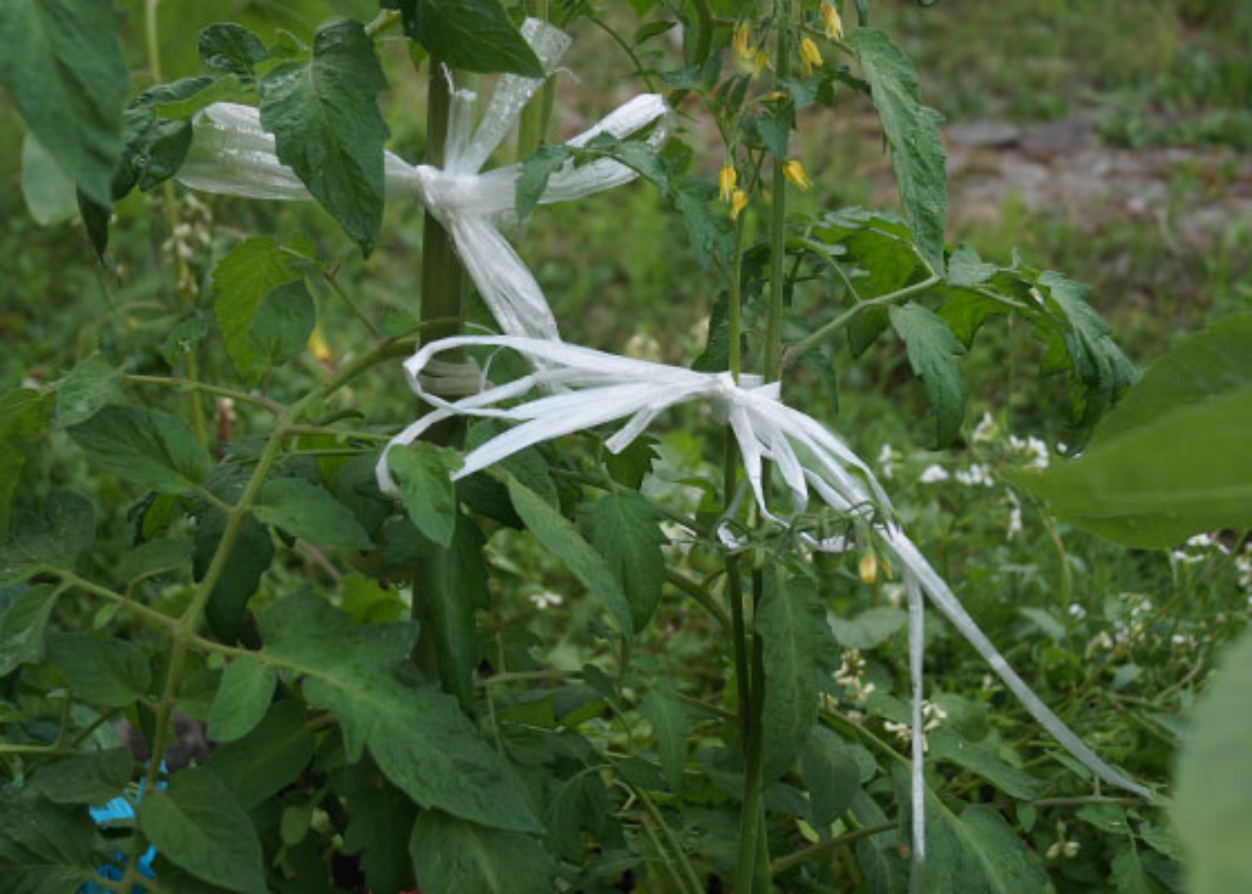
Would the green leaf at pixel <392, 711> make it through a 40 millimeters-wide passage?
Nope.
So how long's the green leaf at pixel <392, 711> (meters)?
0.122 meters.
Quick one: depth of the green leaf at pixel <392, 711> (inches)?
31.3 inches.
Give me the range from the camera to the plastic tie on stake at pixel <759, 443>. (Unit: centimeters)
88.9 centimeters.
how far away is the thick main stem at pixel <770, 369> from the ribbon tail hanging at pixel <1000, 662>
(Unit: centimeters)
15.5 centimeters.
